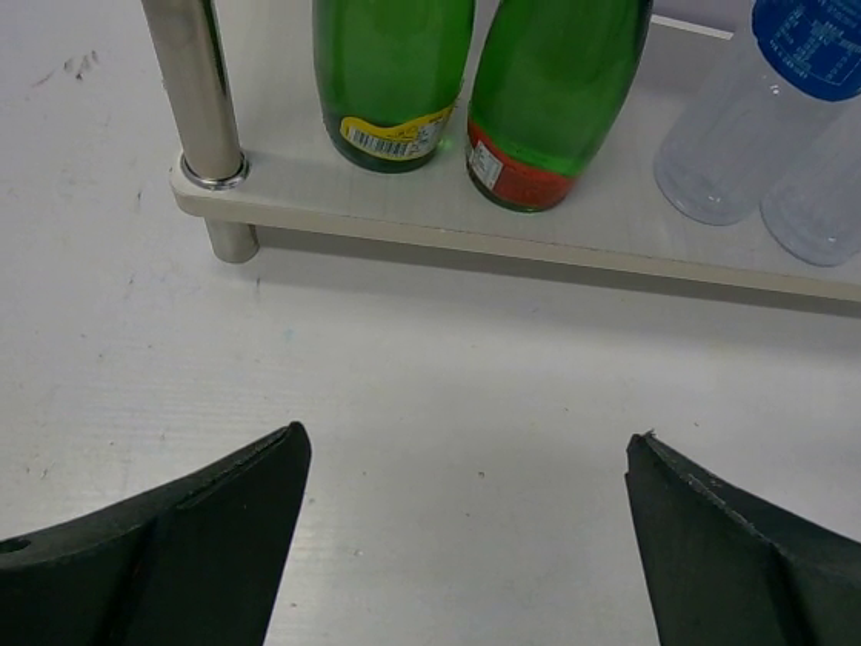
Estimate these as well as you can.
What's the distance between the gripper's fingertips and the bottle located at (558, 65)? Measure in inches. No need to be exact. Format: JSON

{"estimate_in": 7}

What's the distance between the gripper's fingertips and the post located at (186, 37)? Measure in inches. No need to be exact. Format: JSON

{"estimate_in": 7}

